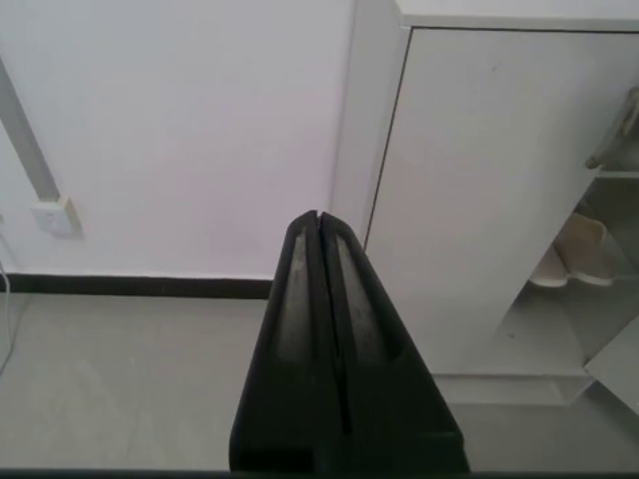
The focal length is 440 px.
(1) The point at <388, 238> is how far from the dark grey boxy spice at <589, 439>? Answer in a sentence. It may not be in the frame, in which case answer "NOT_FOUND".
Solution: NOT_FOUND
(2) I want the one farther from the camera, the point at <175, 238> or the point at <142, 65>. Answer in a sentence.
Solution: The point at <175, 238> sits farther back.
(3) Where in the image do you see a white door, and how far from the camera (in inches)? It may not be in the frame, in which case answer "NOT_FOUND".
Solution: <500, 201>, 21.4 in
